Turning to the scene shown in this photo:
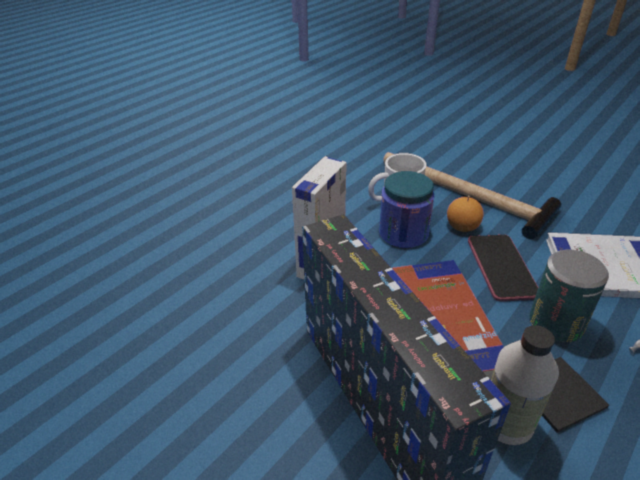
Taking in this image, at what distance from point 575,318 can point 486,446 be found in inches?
11.79

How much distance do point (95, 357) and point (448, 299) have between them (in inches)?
19.46

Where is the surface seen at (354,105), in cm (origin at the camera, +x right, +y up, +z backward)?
(8.7, 33.8, -131.9)

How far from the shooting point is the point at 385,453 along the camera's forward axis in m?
0.582

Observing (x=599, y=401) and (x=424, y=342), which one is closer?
(x=424, y=342)

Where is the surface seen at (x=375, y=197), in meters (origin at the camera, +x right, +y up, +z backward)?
(0.100, 0.077, -0.948)

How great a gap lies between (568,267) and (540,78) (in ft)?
3.099

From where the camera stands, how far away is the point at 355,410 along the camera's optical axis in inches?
25.11

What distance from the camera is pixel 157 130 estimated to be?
1226 millimetres

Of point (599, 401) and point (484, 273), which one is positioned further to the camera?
point (484, 273)

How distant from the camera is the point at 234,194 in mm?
1014

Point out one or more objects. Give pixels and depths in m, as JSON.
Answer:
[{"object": "jar", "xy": [406, 209], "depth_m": 0.826}, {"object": "hammer", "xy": [498, 201], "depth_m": 0.950}]

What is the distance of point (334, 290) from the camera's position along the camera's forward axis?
0.584m

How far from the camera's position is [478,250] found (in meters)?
0.862

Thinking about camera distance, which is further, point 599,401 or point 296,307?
point 296,307

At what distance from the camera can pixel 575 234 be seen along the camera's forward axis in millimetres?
881

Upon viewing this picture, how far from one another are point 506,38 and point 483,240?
1.096 meters

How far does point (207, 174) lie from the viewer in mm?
1072
